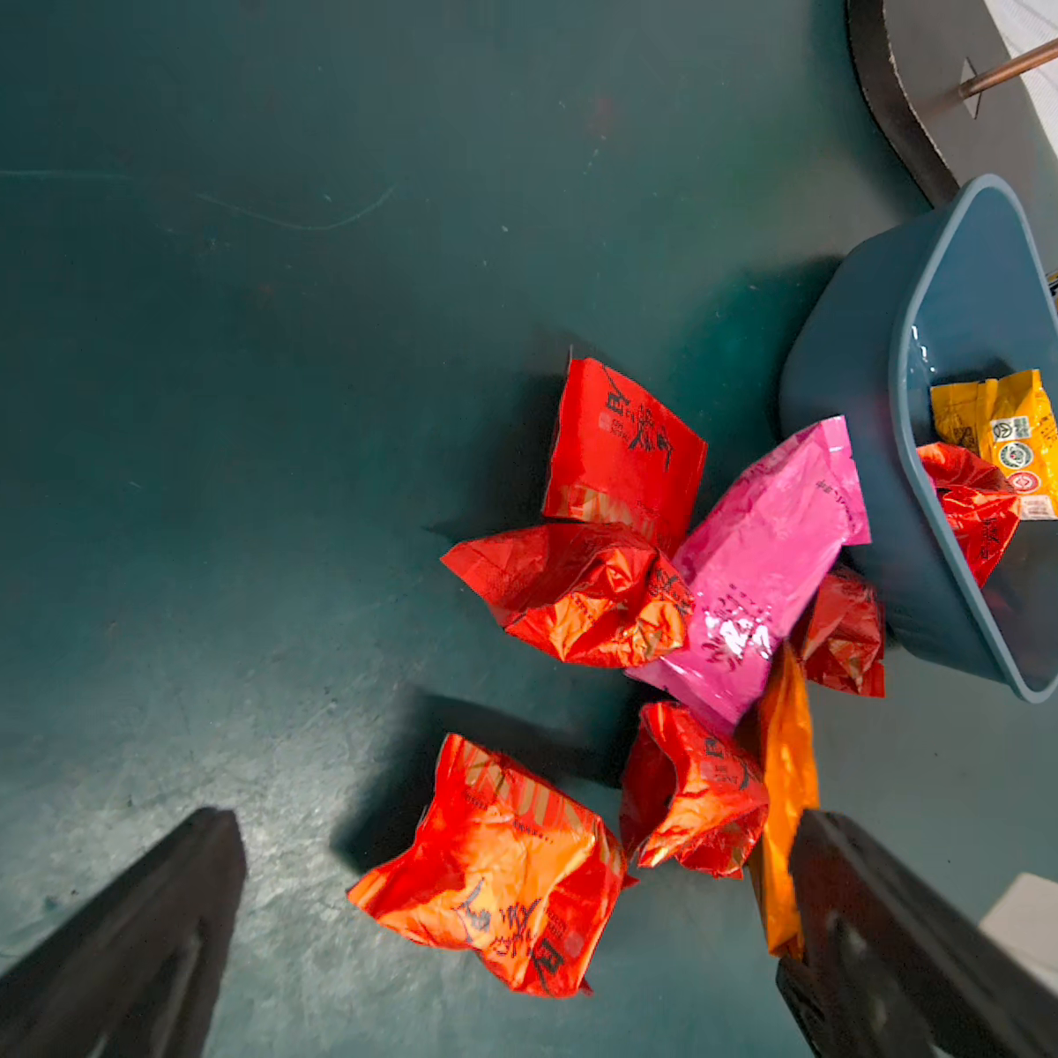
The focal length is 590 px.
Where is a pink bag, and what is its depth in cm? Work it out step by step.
Pixel: (754, 560)
Opposite edges: (670, 693), (848, 441)
Apparent size = √((848 - 670)² + (693 - 441)²) = 309 px
Real size ≈ 11.9 cm
Depth = focal length × real size / apparent size = 590 × 11.9 / 309 = 22.7 cm
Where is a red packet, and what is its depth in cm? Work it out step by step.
Pixel: (696, 799)
Opposite edges: (622, 780), (767, 798)
Apparent size = √((767 - 622)² + (798 - 780)²) = 146 px
Real size ≈ 5.2 cm
Depth = focal length × real size / apparent size = 590 × 5.2 / 146 = 21.0 cm
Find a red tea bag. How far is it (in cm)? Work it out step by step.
Pixel: (577, 585)
Opposite edges: (473, 590), (691, 599)
Apparent size = √((691 - 473)² + (599 - 590)²) = 218 px
Real size ≈ 6.9 cm
Depth = focal length × real size / apparent size = 590 × 6.9 / 218 = 18.7 cm
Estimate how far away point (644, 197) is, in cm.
24.6
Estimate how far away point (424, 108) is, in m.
0.194
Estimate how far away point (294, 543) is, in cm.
17.6
